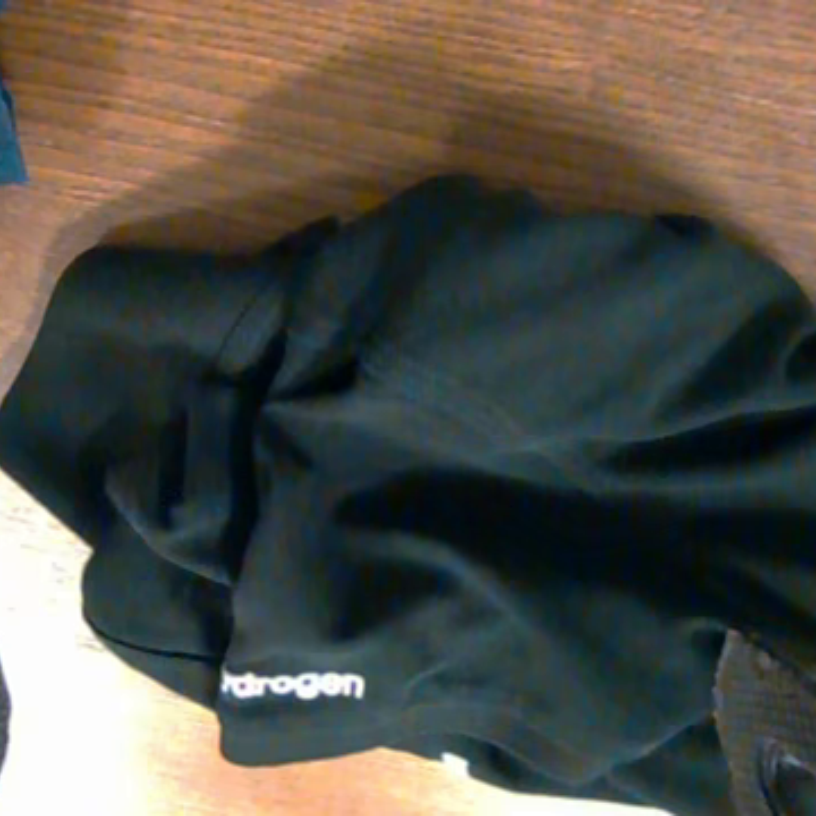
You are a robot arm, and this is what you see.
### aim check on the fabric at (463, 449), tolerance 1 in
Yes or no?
no

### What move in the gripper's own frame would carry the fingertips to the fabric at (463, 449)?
right by 1.1 in, then down by 1.2 in, then forward by 4.5 in

